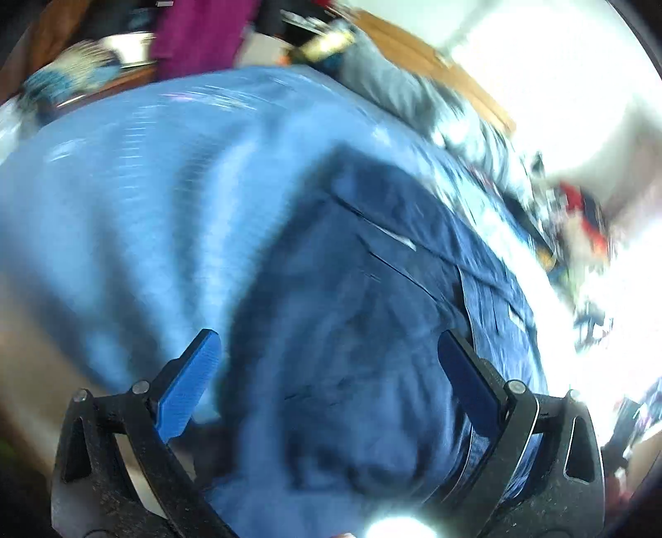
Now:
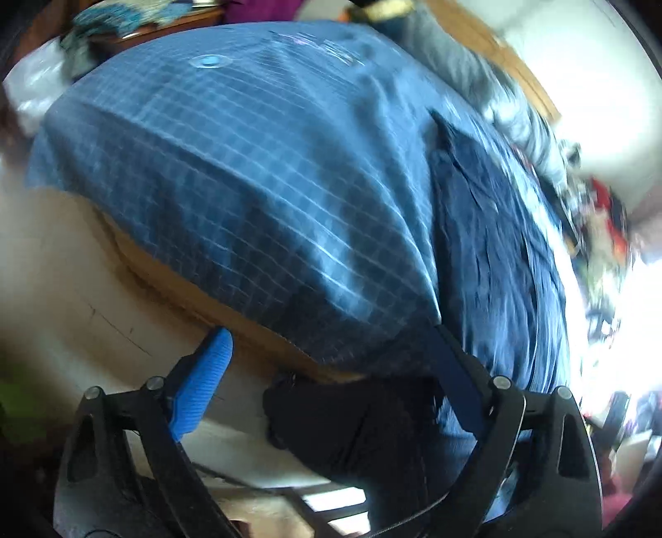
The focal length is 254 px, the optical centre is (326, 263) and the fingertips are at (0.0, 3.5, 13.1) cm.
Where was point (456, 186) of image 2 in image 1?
[329, 232]
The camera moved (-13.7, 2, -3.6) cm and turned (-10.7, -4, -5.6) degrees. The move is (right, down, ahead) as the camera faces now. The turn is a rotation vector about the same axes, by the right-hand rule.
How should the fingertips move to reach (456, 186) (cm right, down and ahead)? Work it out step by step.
Match in image 1: (329, 232)
Lens distortion: too large to triangulate
Depth ≈ 27.4 cm
Right of the camera ≈ 16.1 cm
Down from the camera ≈ -9.5 cm
From the fingertips = (right, down, depth) − fingertips = (16.1, -9.5, 27.4) − (0.0, 3.5, 13.1) = (16.1, -13.0, 14.3) cm
Would the fingertips close on that exact spot? no
